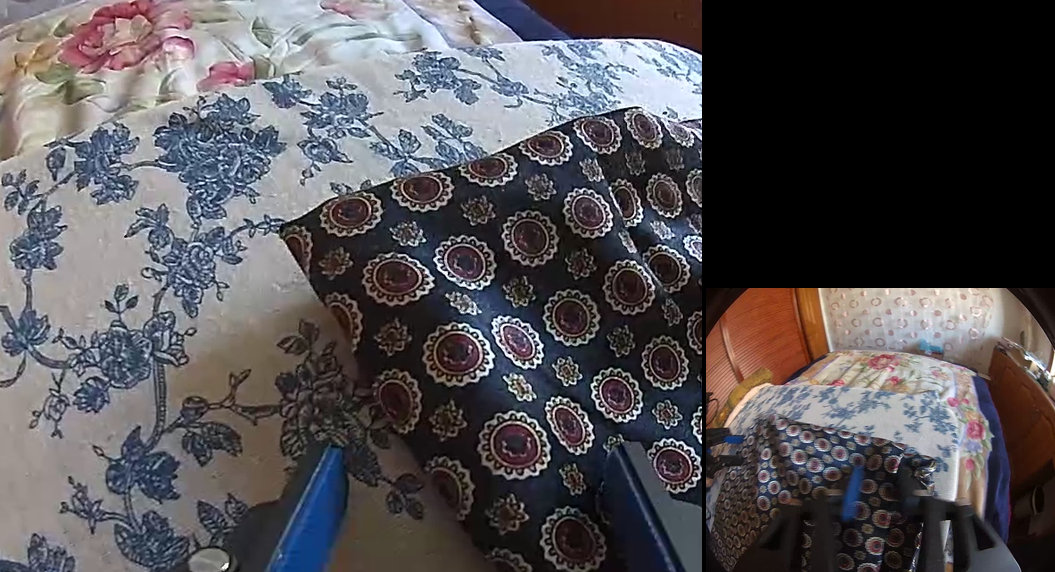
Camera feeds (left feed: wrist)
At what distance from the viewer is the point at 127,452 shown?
0.128 metres

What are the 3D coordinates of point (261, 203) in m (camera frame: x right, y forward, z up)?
(-0.031, 0.184, 0.028)

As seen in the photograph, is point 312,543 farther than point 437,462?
No

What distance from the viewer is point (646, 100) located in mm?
247

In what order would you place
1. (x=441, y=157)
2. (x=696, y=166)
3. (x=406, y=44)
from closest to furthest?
1. (x=696, y=166)
2. (x=441, y=157)
3. (x=406, y=44)

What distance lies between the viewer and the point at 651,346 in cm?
13.0

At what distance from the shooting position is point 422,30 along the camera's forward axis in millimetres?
864

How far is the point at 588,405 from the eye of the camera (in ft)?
0.392

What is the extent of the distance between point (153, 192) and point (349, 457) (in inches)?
4.71

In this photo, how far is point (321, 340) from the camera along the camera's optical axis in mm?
149

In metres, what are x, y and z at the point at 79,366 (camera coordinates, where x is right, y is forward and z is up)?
(-0.080, 0.144, -0.021)

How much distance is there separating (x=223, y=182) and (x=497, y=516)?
5.63 inches

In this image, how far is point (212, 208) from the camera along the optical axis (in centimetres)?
18.3

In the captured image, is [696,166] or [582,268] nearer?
[582,268]

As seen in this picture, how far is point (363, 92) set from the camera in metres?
0.229

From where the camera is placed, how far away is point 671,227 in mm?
150

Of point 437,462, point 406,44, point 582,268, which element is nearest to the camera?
point 437,462

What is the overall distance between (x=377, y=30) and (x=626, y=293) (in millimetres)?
840

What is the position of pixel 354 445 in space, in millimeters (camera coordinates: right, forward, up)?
(0, 130, -38)

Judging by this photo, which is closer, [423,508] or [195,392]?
[423,508]

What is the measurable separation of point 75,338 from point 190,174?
0.074 meters

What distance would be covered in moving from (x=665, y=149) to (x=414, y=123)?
0.329ft

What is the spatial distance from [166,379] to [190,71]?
0.720m
